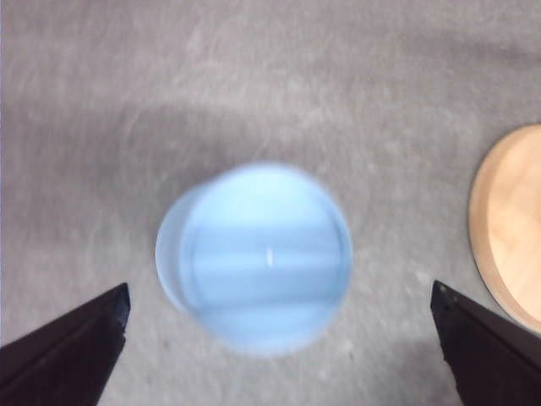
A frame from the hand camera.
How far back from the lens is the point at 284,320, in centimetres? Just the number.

12.3

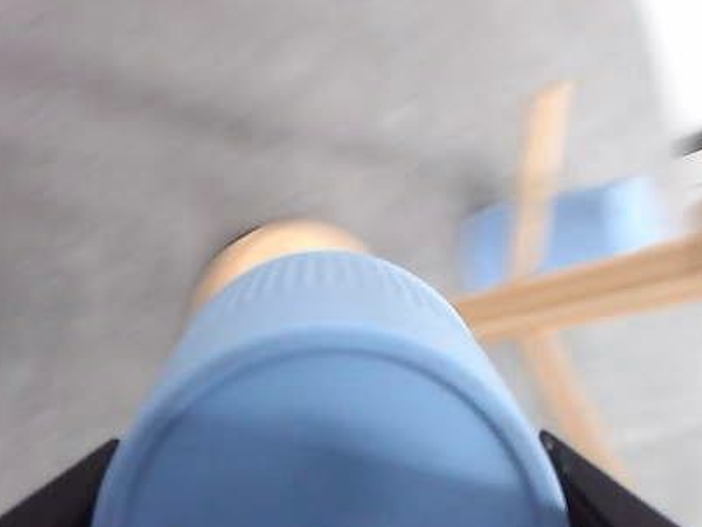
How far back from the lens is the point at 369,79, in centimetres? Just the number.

56.2

